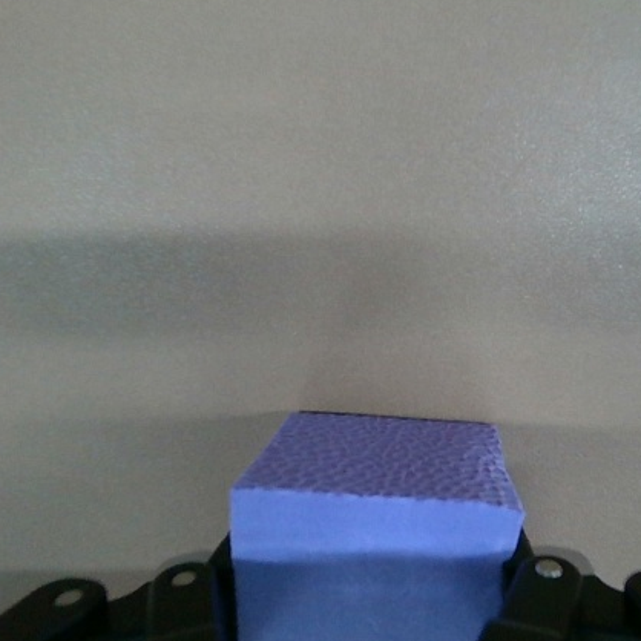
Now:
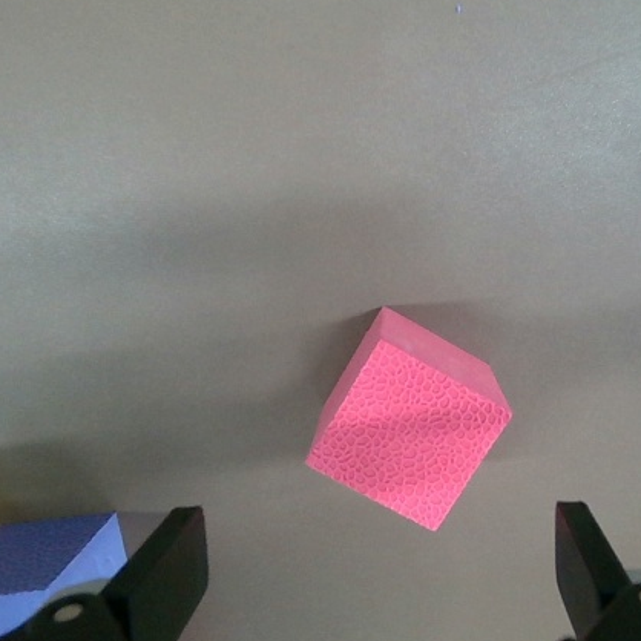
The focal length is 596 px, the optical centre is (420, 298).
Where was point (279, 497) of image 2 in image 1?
out of view
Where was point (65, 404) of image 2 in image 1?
[453, 253]
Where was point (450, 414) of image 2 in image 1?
out of view
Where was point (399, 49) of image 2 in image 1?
out of view
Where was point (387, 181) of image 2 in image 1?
out of view
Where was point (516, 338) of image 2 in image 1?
out of view
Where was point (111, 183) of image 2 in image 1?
out of view
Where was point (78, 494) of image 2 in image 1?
[431, 414]
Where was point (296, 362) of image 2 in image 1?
out of view
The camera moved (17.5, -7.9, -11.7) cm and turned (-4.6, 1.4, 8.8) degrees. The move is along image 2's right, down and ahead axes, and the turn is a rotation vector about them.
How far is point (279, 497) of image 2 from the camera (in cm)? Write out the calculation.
Same point in image 1: out of view, so can't triangulate
Depth by eye ≈ 30.0 cm
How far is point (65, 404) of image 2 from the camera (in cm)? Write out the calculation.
Same point in image 1: (453, 253)
Lens distortion: small
With the camera's turn undone = (453, 253) rotated by (4.6, -1.4, -8.8) degrees = (428, 201)
Shift in x = 428 − 65 = 363 px
Pixels from centre = 428 − 420 = 8 px
Depth = (focal length × move right − pixels from centre × move ahead) / shift = (596 × 17.5 − 8 × (-11.7)) / 363 = (10430 − (-93.6)) / 363 = 10523.6 / 363 = 29.0 cm
